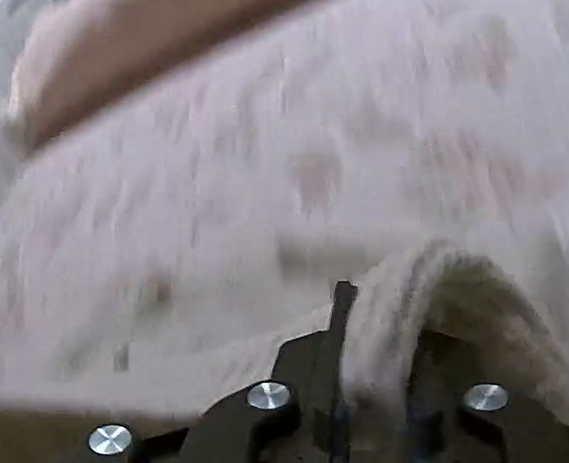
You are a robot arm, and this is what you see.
<question>Camera-wise, the surface at (533, 215) or the surface at (197, 356), which is closer?</question>
<answer>the surface at (533, 215)</answer>
<question>camera to the surface at (63, 299) distance pls
In mm, please.</question>
<answer>~586 millimeters</answer>
<question>Find the depth of the surface at (28, 173). In mm, please.</question>
<answer>~935 millimeters</answer>
<question>If you measured from the camera, would the surface at (226, 106) or the surface at (294, 428) be closer?</question>
<answer>the surface at (294, 428)</answer>
